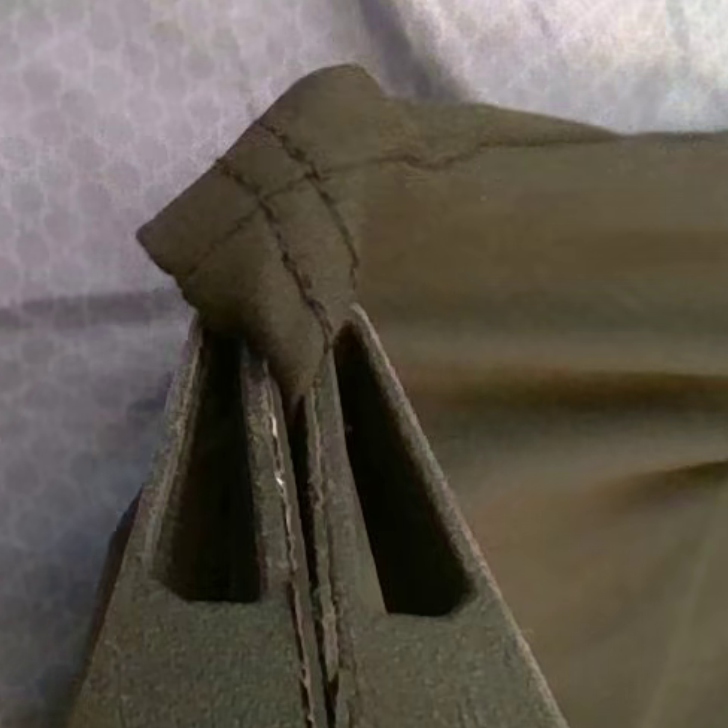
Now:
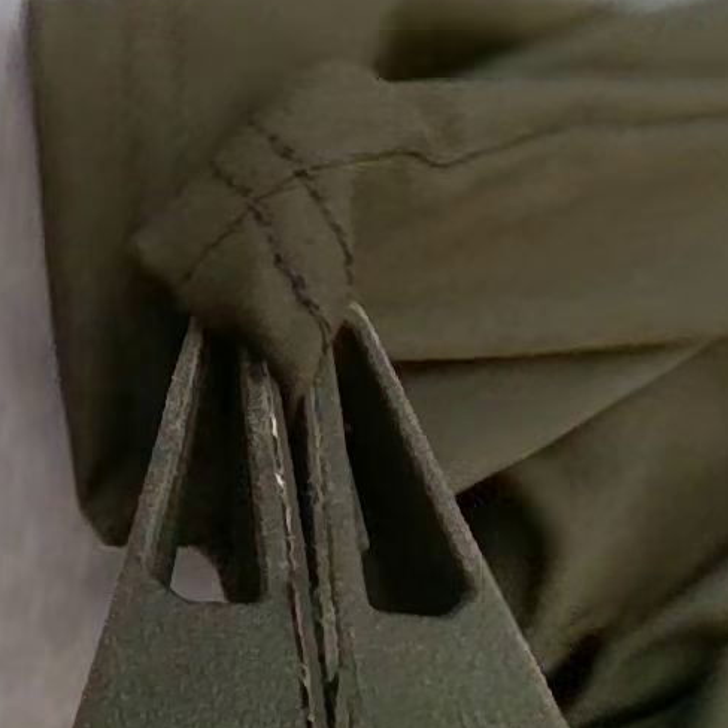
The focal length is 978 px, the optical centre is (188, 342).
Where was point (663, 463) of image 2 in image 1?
out of view
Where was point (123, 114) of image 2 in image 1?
out of view
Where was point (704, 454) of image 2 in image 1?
out of view
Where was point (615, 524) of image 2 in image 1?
out of view
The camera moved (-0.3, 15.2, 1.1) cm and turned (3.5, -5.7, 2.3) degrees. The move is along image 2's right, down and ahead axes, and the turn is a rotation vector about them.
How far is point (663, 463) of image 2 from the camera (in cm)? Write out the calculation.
In image 1: out of view, so can't triangulate
Depth ≈ 17.9 cm
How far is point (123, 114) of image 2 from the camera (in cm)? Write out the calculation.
In image 1: out of view, so can't triangulate
Depth ≈ 13.9 cm
